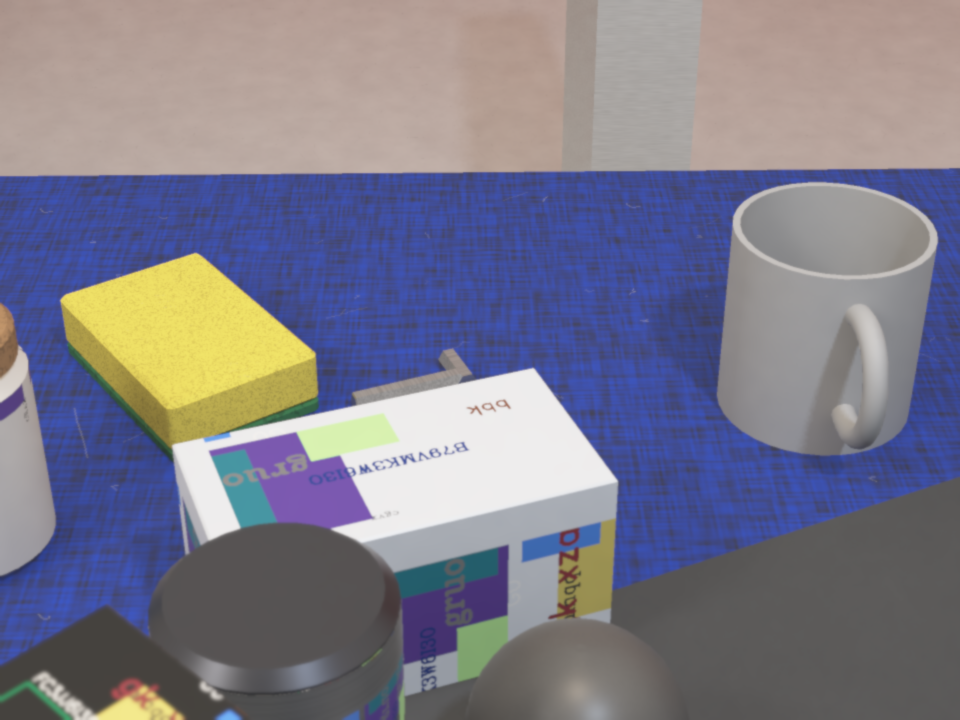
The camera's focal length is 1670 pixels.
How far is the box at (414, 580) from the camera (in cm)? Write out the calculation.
True size: about 10.2 cm
Endpoints: (377, 401), (437, 686)
Size in the image = sqrt((437 - 377)^2 + (686 - 401)^2) = 291 px
Depth = focal length * true size / size in the image = 1670 * 10.2 / 291 = 58.5 cm
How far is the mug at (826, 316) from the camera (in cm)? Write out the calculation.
True size: about 11.7 cm
Endpoints: (814, 454), (839, 184)
Size in the image = sqrt((839 - 814)^2 + (454 - 184)^2) = 271 px
Depth = focal length * true size / size in the image = 1670 * 11.7 / 271 = 72.1 cm
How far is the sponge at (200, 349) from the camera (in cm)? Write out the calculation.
True size: about 8.4 cm
Endpoints: (100, 384), (279, 322)
Size in the image = sqrt((279 - 100)^2 + (384 - 322)^2) = 189 px
Depth = focal length * true size / size in the image = 1670 * 8.4 / 189 = 74.2 cm
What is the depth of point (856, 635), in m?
0.601
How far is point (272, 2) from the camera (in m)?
3.181
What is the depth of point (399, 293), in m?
0.808
